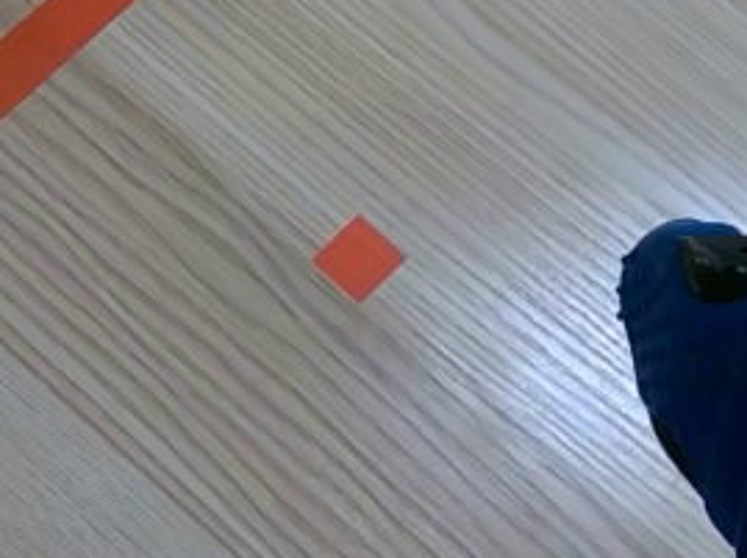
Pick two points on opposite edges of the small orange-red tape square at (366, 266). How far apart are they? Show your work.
Actual size ≈ 1.9 cm
Edges: (336, 235), (383, 283)
Apparent size = √((383 − 336)² + (283 − 235)²) = 67 px
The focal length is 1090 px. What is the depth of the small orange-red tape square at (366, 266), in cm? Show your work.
Distance = focal length × actual size ÷ apparent size = 1090 × 1.9 ÷ 67 = 30.9 cm
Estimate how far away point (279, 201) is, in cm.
31.8
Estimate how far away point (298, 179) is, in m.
0.321
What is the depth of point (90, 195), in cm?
31.4
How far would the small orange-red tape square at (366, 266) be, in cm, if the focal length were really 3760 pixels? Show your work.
Distance = focal length × actual size ÷ apparent size = 3760 × 1.9 ÷ 67 = 106.6 cm
